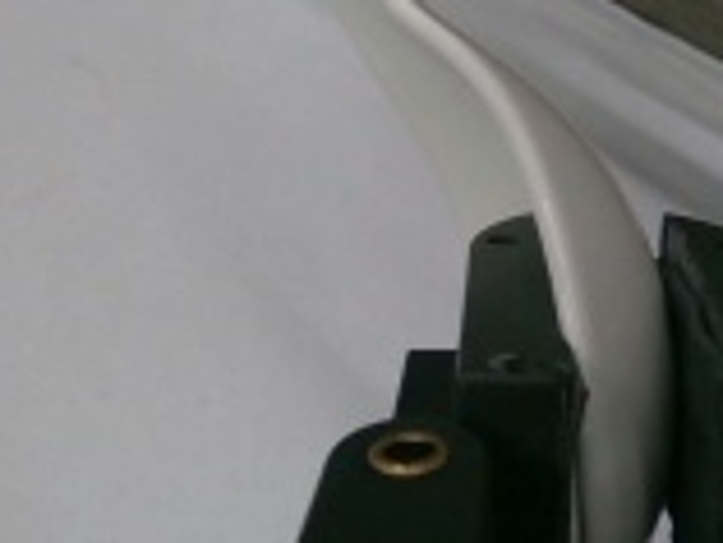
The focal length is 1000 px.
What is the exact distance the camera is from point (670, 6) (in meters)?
0.188

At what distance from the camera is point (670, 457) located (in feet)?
0.283

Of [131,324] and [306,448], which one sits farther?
[131,324]

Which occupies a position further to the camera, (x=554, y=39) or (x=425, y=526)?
(x=554, y=39)

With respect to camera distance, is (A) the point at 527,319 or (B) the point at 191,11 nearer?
(A) the point at 527,319

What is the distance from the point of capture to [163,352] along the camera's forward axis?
198mm

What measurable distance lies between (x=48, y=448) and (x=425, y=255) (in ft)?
0.257

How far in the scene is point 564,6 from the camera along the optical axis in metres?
0.206

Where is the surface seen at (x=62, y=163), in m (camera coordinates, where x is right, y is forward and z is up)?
(-0.063, 0.226, 0.024)

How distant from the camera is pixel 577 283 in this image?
0.085 m

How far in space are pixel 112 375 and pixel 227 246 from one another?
0.032m

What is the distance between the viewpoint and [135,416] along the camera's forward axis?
19.4 centimetres

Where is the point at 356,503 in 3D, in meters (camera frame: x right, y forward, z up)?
(0.000, 0.067, -0.015)

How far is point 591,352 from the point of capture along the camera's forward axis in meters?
0.083

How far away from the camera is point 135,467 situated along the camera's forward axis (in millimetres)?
189

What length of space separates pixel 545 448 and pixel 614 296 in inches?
0.71

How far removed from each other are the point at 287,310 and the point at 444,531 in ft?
0.433

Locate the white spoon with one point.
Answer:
(545, 163)
